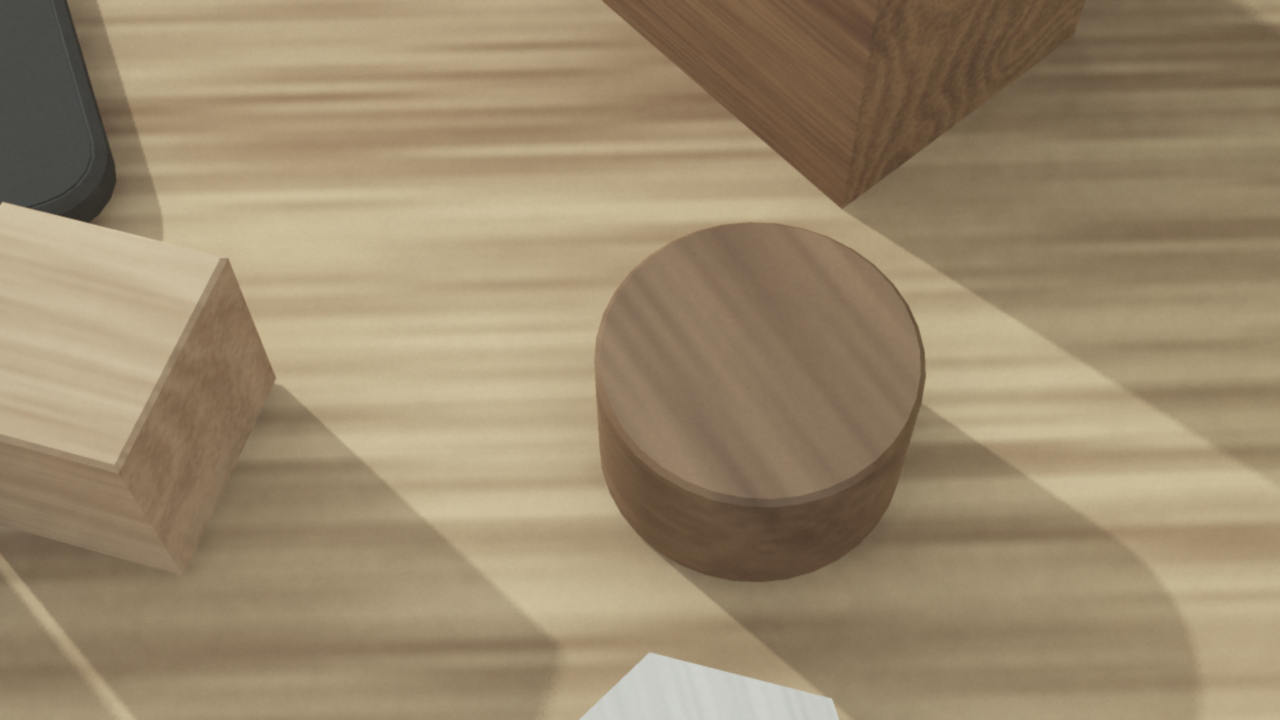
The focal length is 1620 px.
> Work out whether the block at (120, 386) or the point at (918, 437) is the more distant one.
The point at (918, 437).
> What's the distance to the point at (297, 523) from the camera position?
Approximately 22 centimetres.
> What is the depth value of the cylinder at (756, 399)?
Approximately 21 centimetres.
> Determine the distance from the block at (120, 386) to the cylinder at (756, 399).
Approximately 8 centimetres.
